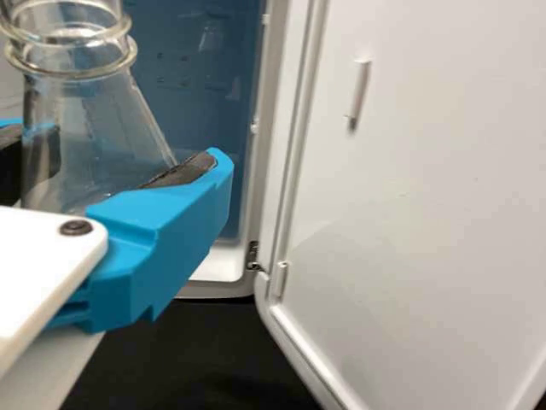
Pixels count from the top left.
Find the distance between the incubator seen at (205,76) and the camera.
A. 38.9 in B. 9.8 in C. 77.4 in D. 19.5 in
D. 19.5 in
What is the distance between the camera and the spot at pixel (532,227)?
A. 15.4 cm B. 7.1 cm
A. 15.4 cm
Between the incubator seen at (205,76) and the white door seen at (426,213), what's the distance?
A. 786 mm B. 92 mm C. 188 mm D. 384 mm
D. 384 mm
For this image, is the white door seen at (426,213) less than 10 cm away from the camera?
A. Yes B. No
B. No
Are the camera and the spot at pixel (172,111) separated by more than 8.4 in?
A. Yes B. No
A. Yes
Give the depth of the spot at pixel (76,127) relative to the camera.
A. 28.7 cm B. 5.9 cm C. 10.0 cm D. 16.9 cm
C. 10.0 cm
